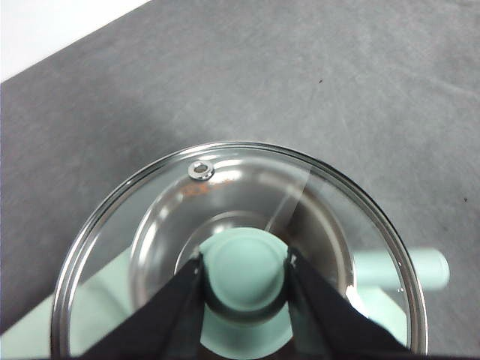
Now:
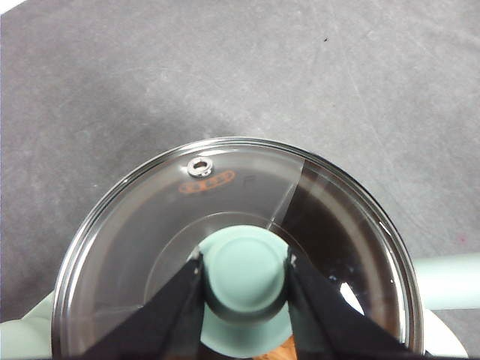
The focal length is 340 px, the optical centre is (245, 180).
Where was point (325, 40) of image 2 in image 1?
[320, 81]
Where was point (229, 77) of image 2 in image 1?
[241, 108]
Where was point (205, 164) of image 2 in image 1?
moved
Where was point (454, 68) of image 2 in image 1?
[425, 108]
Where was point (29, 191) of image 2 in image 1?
[78, 193]
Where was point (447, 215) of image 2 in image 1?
[413, 227]
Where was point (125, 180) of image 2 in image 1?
moved
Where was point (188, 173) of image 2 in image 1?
moved
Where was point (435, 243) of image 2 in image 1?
hidden
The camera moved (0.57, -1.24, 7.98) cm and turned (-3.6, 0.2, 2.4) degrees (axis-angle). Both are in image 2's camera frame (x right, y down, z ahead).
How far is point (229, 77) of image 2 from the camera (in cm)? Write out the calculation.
Same point in image 1: (241, 108)
Lens distortion: small
Without the rotation = (241, 108) rotated by (3.6, -0.2, -2.4) degrees = (236, 86)
Shift in y = 86 - 77 = 9 px, too small to triangulate
Depth by eye ≈ 37.6 cm
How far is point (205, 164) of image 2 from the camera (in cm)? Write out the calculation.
Same point in image 1: it moved, so can't triangulate
Depth by eye ≈ 17.7 cm
